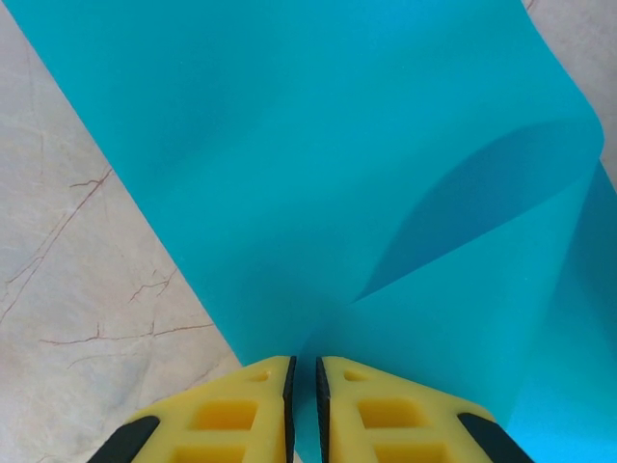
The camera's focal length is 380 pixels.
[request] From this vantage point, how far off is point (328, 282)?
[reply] approx. 9 cm
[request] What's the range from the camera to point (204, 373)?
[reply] approx. 10 cm
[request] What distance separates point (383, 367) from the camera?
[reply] approx. 9 cm
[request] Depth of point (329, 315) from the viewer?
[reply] approx. 9 cm
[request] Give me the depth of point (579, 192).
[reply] approx. 8 cm
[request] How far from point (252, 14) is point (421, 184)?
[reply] approx. 5 cm
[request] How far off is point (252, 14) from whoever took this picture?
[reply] approx. 8 cm
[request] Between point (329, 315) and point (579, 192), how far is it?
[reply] approx. 6 cm
